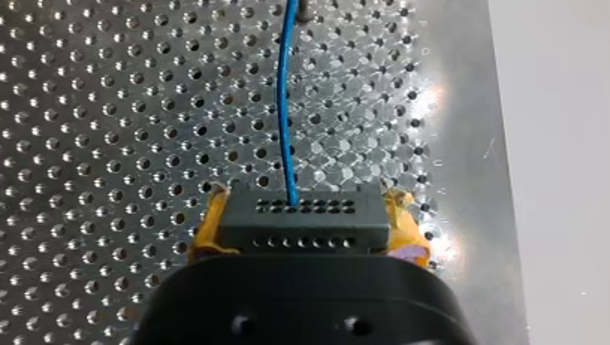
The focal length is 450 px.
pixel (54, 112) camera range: 327 mm.
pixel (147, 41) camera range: 339 mm.
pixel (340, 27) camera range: 332 mm.
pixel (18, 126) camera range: 325 mm.
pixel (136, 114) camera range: 329 mm.
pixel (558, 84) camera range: 342 mm.
